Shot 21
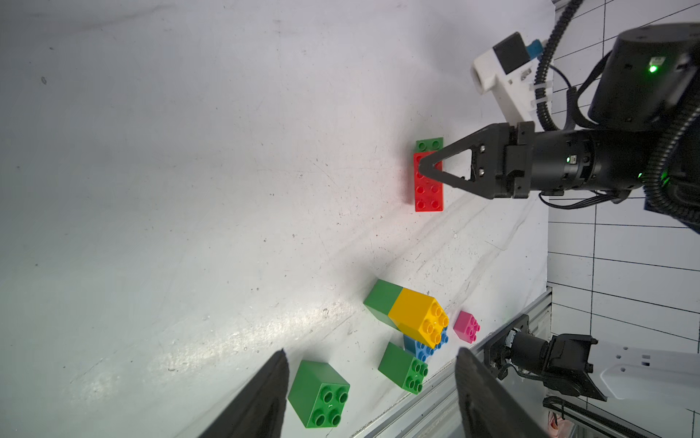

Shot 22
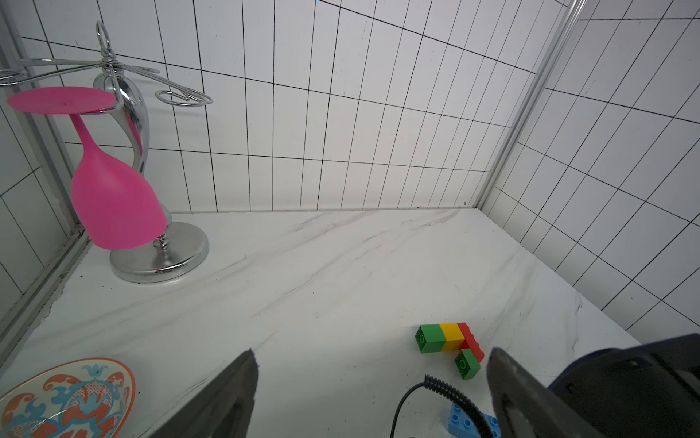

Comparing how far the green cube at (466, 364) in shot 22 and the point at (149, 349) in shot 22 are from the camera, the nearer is the point at (149, 349) in shot 22.
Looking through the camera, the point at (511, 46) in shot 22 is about 67.1 centimeters away.
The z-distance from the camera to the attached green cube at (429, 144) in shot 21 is 29.8 centimeters.
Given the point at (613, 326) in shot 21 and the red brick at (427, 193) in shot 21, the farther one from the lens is the point at (613, 326) in shot 21.
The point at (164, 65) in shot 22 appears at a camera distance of 44.2 centimeters.
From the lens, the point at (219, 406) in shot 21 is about 18.3 centimeters away.
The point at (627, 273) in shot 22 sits 60.6 centimeters from the camera.
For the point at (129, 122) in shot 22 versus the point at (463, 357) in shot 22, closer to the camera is the point at (129, 122) in shot 22.
